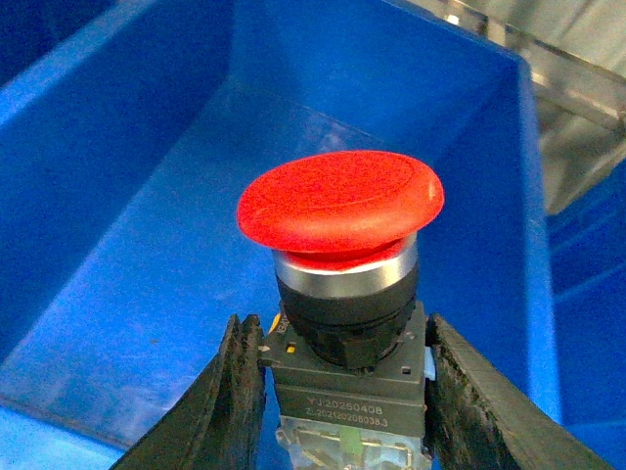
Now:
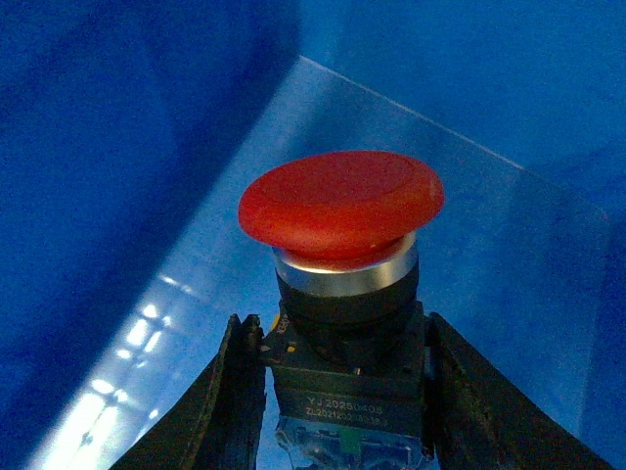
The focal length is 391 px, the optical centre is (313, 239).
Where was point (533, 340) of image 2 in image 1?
hidden
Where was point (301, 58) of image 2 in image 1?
[214, 98]
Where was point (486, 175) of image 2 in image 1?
hidden
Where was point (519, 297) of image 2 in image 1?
hidden
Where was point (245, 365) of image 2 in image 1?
on the gripper
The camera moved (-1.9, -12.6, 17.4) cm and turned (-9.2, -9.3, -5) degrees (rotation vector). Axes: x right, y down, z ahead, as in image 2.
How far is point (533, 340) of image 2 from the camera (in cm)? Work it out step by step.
Match in image 1: hidden, so can't triangulate
Depth by eye ≈ 25.8 cm
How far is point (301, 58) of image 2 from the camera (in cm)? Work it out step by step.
Match in image 1: (214, 98)
Lens distortion: small
With the camera's turn undone = (214, 98) rotated by (9.2, 9.3, 5) degrees = (291, 21)
Shift in y = 21 − 58 = -37 px
Pixels from centre = 21 − 239 = -218 px
Depth = (focal length × move down − pixels from centre × move ahead) / shift = (391 × (-12.6) − (-218) × 17.4) / (-37) = (-4926.6 − (-3793.2)) / (-37) = -1133.4 / (-37) = 30.6 cm
